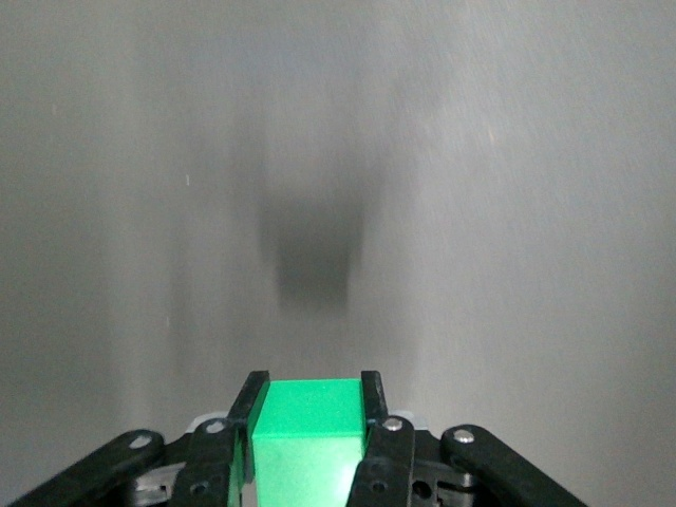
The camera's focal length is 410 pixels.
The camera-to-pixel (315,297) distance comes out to 20.8 cm.
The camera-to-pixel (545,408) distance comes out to 21.2 cm.
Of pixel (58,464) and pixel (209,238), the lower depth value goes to pixel (209,238).
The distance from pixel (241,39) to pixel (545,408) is 23.5 cm.
